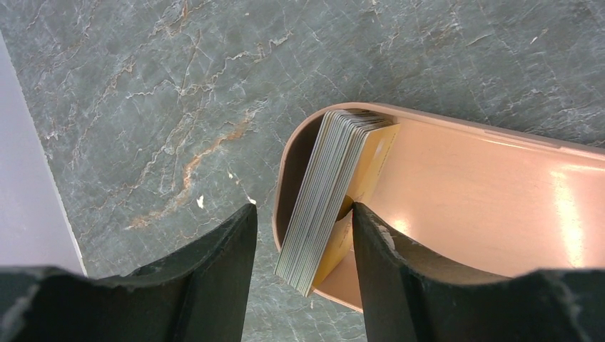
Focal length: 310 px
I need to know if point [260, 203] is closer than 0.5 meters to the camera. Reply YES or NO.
YES

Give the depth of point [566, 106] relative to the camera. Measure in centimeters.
about 14 centimeters

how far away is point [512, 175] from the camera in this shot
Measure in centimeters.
about 15 centimeters

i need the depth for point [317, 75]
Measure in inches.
about 7 inches

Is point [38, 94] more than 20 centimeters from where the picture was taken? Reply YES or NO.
YES

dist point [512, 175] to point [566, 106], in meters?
about 0.04 meters

